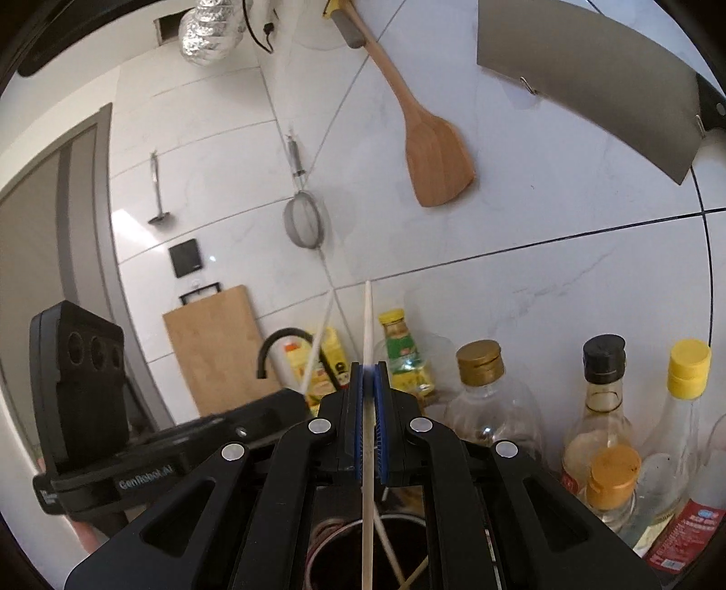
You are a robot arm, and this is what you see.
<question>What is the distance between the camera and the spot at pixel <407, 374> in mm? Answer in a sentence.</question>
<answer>The depth of the spot at pixel <407, 374> is 387 mm.</answer>
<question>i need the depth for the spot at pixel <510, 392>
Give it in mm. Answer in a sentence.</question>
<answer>The estimated depth of the spot at pixel <510, 392> from the camera is 179 mm.</answer>
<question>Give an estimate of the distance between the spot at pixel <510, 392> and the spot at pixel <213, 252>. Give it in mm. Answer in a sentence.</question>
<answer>The segment joining the spot at pixel <510, 392> and the spot at pixel <213, 252> has a length of 748 mm.</answer>
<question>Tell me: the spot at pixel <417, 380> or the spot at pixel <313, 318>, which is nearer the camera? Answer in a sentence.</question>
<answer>Looking at the spot at pixel <417, 380> and the spot at pixel <313, 318>, what sits nearer the lens is the spot at pixel <417, 380>.</answer>
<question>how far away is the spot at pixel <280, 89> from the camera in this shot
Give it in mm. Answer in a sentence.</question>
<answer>The spot at pixel <280, 89> lies at roughly 611 mm from the camera.</answer>
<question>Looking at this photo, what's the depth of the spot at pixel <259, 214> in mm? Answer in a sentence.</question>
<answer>The distance from the camera to the spot at pixel <259, 214> is 728 mm.</answer>
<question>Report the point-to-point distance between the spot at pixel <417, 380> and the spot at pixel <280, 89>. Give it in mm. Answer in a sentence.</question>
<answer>A straight line from the spot at pixel <417, 380> to the spot at pixel <280, 89> would be 824 mm long.</answer>
